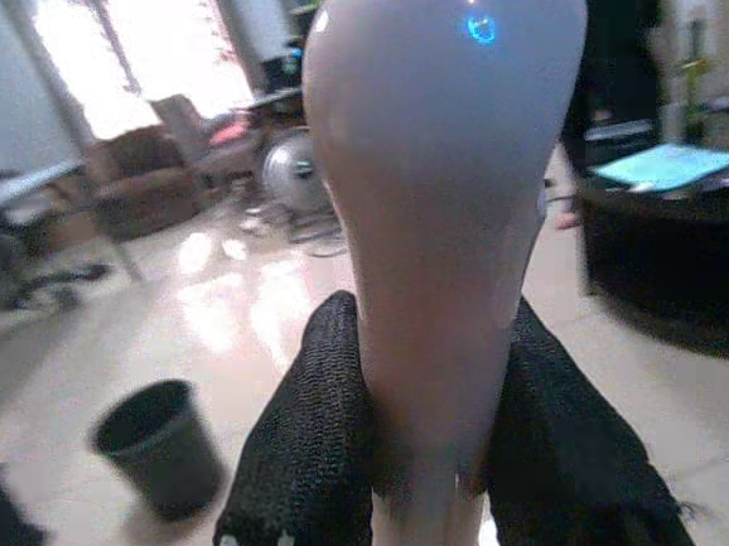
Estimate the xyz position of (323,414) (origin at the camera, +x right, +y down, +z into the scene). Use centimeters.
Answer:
(-0.5, 1.7, 6.1)

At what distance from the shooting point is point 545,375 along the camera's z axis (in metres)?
0.068

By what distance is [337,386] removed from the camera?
0.210ft

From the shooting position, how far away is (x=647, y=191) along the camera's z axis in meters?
1.010

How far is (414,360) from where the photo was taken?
61mm

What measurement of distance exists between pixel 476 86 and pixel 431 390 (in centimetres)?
4.0

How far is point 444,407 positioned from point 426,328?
1.3cm

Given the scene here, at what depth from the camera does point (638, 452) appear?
0.064 m

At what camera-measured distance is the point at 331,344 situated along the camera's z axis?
0.070 m

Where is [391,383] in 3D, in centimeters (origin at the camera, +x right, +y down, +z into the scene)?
(0.3, 1.4, 6.4)

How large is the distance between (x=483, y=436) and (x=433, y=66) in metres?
0.051

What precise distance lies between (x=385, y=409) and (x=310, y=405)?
10mm

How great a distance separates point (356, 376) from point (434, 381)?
10mm

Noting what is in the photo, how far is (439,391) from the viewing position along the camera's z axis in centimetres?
6.3

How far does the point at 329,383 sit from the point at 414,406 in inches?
0.43

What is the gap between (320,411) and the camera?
0.061 metres

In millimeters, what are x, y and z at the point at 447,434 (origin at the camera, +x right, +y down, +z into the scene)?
(11, 21, 67)

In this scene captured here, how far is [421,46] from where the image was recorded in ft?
0.218
